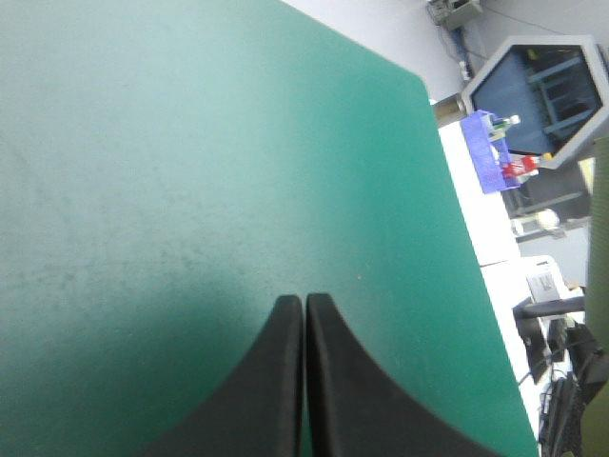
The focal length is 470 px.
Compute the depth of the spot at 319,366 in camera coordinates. The spot at 319,366 sits about 8.7cm away.
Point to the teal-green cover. 191,143
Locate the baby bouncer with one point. I can't see the baby bouncer here.
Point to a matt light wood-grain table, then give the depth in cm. I can't answer that: there isn't a matt light wood-grain table in the photo.
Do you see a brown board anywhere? No
